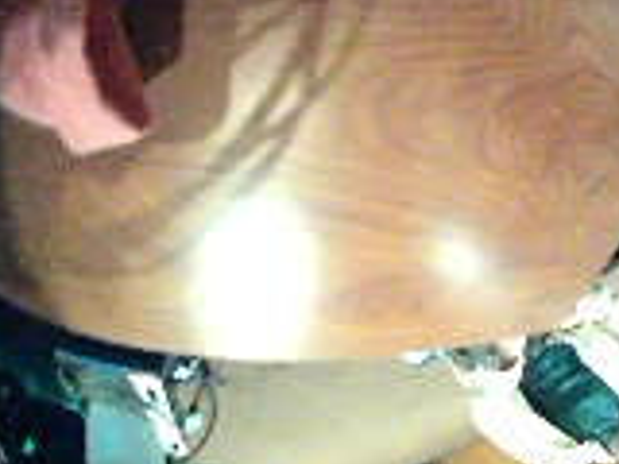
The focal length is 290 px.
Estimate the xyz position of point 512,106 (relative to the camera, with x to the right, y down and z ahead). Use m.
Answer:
(0.103, -0.069, 0.120)

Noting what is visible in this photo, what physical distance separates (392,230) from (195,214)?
98 millimetres

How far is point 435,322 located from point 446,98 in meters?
0.170

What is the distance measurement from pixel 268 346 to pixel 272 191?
0.349 ft

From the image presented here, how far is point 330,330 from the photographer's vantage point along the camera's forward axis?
0.633 ft

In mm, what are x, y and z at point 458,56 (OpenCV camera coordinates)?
(60, -82, 106)

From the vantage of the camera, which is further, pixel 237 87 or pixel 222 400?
pixel 222 400

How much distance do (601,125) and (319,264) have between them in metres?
0.224

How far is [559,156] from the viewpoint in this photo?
5.50 inches

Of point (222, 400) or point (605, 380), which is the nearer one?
point (605, 380)

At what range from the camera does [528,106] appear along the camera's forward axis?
120 millimetres

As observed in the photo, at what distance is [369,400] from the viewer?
68.11 inches

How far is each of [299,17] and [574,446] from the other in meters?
0.964

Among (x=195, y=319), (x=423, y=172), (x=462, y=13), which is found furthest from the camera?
(x=195, y=319)

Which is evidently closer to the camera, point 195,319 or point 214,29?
point 214,29

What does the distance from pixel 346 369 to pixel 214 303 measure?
4.934 feet

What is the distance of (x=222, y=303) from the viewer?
168 millimetres

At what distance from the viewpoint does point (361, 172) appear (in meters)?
0.135

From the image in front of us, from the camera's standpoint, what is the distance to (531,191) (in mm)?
153

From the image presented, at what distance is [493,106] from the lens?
120mm

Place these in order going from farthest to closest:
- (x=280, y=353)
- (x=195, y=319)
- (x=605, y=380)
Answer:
1. (x=605, y=380)
2. (x=280, y=353)
3. (x=195, y=319)

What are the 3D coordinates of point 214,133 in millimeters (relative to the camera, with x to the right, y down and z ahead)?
(-40, -38, 121)

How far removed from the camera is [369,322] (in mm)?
195
